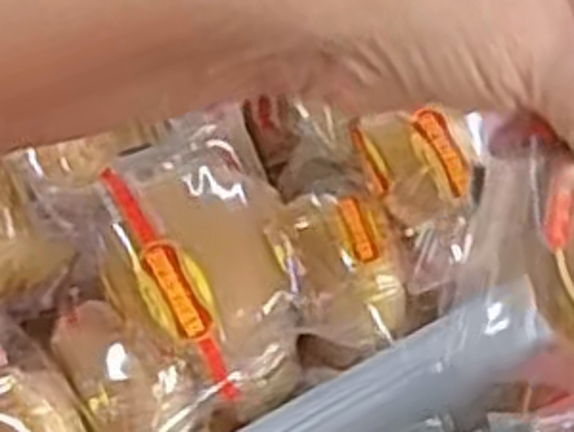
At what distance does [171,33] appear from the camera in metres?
0.293

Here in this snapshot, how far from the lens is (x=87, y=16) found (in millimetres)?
296

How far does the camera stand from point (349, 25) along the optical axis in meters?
0.277

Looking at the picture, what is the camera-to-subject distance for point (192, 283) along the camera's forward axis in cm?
37.9

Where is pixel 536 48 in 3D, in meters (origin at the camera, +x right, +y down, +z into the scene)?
(0.056, -0.037, 0.274)

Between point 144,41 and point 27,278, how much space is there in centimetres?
16.7

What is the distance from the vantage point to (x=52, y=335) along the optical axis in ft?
1.429

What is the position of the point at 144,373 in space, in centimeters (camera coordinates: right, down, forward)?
(-4.9, 5.4, 40.7)

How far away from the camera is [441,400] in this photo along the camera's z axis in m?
0.403

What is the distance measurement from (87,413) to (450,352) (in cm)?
12.4

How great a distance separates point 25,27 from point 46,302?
0.532 feet

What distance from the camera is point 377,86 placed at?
290 millimetres

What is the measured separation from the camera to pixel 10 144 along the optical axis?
1.082ft

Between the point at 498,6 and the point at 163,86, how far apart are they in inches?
3.50

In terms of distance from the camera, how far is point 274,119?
46.0 centimetres

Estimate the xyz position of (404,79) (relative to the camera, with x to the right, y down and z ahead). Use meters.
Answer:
(0.027, -0.032, 0.286)
